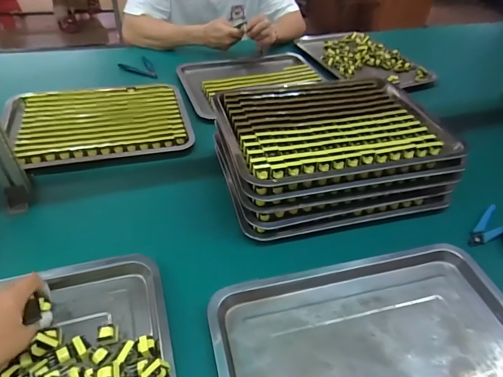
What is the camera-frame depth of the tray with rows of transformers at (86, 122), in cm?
78.5
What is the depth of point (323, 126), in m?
0.634
